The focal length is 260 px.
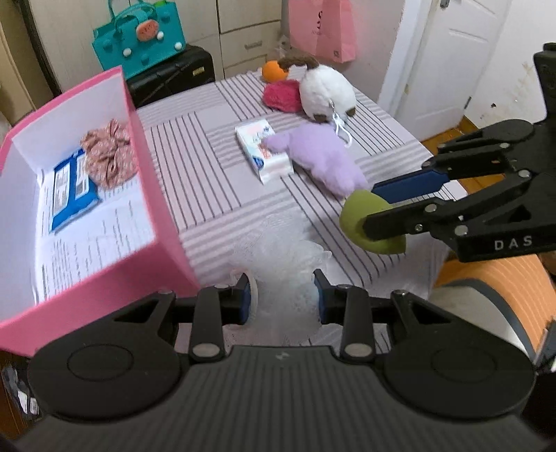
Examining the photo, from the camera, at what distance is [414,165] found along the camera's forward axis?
1.053 feet

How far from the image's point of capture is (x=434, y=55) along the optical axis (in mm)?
744

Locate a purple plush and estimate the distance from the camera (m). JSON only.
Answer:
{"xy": [323, 156], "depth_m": 0.264}

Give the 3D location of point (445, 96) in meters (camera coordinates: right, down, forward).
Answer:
(0.852, -0.605, 1.038)

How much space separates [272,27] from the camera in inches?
41.32

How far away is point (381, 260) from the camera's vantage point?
0.800 ft

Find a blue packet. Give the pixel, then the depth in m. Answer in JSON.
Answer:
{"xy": [71, 190], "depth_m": 0.251}

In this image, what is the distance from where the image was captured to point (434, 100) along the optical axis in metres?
1.02

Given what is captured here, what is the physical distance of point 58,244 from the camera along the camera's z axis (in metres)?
0.23

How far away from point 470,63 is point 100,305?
159.5cm

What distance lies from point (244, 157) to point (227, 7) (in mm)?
986

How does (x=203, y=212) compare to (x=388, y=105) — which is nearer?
(x=203, y=212)

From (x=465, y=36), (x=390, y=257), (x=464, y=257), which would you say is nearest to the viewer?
(x=464, y=257)

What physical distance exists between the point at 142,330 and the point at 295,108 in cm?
35.0

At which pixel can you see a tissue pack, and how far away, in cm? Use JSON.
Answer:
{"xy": [262, 148], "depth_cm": 29.1}

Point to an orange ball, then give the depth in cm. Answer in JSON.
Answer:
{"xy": [271, 70], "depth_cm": 38.9}

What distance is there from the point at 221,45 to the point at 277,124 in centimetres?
93.9

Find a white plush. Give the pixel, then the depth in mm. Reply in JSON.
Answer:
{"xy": [327, 92], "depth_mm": 302}

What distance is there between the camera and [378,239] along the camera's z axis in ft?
0.55

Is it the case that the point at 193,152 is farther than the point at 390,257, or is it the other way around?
the point at 193,152

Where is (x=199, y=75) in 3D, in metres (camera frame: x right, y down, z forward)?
(-0.290, -0.499, 0.811)

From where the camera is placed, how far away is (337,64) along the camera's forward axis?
36.96 inches

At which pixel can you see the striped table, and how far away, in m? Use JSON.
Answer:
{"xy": [215, 184], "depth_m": 0.287}
